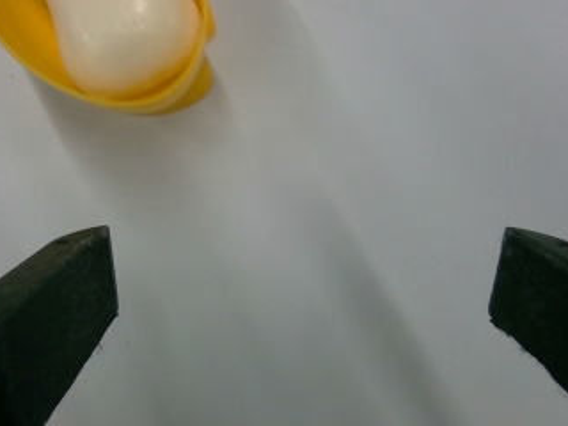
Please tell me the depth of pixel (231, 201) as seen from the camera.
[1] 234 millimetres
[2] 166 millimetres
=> 2
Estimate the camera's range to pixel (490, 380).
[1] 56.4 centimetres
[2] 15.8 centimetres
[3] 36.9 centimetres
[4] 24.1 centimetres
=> 2
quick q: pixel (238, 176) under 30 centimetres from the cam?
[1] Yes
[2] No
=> 1
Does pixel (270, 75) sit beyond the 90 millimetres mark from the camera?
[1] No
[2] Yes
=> 2
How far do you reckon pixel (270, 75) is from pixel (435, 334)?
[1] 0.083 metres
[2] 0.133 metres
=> 2
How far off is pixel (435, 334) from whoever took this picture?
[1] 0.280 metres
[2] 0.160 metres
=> 2
